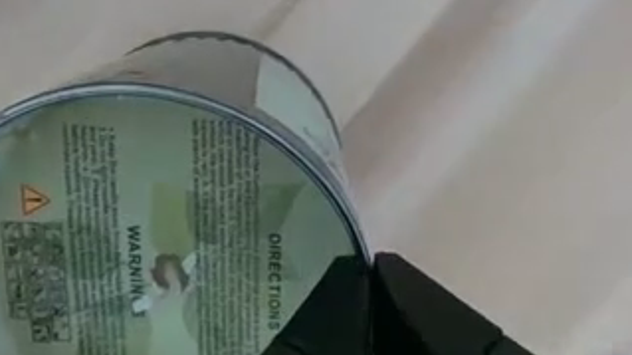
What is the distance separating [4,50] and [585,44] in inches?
8.64

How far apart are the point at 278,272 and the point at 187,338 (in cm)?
2.3

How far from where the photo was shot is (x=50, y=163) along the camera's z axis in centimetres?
11.6

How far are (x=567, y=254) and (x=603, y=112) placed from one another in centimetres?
6.2

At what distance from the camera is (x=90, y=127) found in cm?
11.5

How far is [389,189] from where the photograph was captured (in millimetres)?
257

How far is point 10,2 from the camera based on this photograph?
0.21 metres

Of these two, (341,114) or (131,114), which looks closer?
(131,114)

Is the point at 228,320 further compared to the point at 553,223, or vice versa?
the point at 553,223

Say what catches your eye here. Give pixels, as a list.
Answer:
- glass jar (127, 256)

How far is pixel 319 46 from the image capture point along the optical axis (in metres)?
0.24

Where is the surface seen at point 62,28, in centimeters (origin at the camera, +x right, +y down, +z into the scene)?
(-8.9, -5.2, 22.0)

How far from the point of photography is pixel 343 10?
237mm

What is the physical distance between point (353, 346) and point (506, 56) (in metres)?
0.20

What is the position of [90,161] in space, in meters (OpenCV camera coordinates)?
(-0.042, -0.003, 0.117)

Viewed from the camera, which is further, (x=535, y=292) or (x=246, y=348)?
(x=535, y=292)

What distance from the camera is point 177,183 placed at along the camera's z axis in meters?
0.12

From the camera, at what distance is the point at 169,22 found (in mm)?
226
